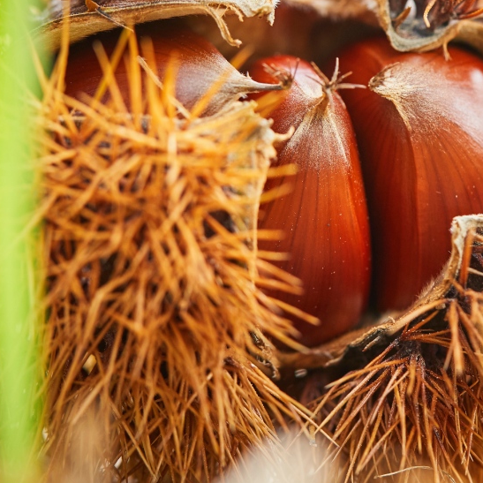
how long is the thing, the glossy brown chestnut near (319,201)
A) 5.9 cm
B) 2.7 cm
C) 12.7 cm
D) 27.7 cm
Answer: B)
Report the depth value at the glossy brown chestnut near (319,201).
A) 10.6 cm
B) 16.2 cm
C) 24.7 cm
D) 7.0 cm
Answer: A)
